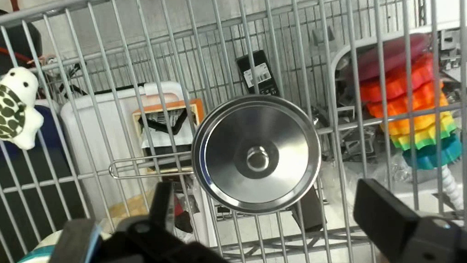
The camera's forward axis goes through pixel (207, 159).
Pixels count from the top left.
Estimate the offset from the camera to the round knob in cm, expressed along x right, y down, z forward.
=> (4.3, 0.0, 28.1)
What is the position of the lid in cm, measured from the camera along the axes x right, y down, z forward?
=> (4.1, -2.4, 27.7)
